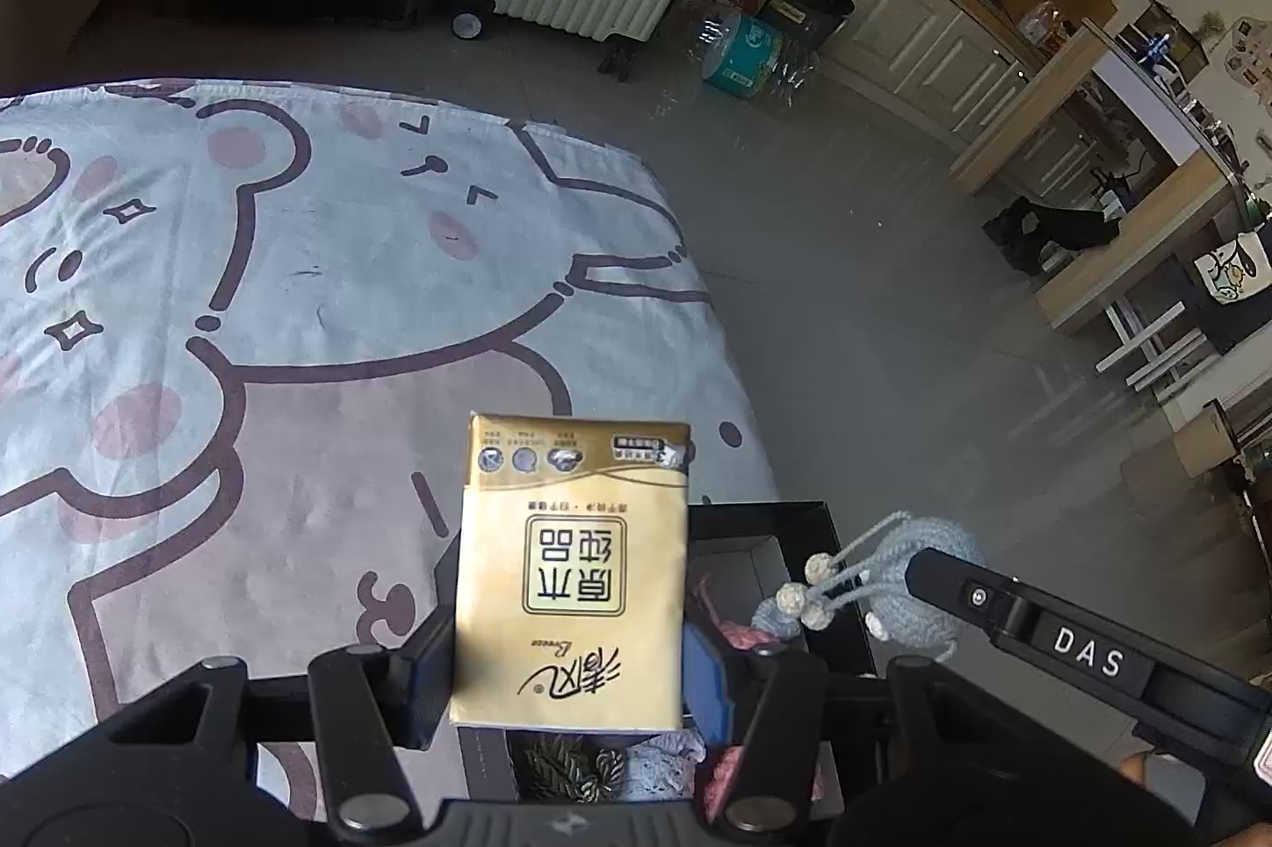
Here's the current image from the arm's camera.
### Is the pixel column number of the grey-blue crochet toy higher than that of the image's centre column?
yes

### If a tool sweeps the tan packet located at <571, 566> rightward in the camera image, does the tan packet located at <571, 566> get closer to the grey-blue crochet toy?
yes

